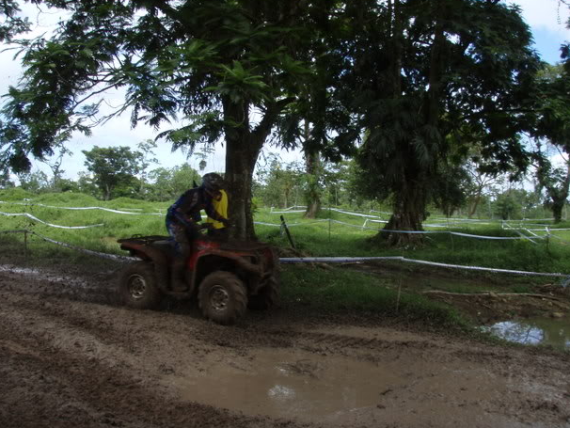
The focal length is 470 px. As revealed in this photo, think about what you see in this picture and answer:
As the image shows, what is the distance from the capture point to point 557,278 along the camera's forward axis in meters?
10.6

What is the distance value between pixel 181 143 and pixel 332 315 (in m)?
3.51

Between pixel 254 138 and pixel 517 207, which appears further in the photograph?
pixel 517 207

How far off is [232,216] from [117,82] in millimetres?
4146

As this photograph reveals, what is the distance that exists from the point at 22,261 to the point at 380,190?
11.3 metres

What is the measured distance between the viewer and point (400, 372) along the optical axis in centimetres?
525

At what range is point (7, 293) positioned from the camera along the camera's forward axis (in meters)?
7.85

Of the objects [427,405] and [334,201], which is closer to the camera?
[427,405]

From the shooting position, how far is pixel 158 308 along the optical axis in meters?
7.31

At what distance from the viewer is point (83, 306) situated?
716cm

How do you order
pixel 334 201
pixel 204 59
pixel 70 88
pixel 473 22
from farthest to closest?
1. pixel 334 201
2. pixel 473 22
3. pixel 70 88
4. pixel 204 59

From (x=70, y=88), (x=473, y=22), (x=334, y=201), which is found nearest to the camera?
(x=70, y=88)

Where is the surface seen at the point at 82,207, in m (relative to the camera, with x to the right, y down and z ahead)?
(-9.34, -0.30, 21.53)

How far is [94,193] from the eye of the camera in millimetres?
41915

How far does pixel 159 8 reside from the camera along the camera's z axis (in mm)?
7207

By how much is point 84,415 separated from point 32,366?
1.32 m

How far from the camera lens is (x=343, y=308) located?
778 cm

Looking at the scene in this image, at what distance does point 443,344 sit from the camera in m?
6.10

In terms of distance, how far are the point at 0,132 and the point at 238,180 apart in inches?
173

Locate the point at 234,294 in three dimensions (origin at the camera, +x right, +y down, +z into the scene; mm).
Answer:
(-680, 1092, 6339)

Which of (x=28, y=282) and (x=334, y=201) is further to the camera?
(x=334, y=201)

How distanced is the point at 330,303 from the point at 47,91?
557cm

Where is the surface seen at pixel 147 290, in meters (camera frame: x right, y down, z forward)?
(-2.10, 1.16, 7.15)
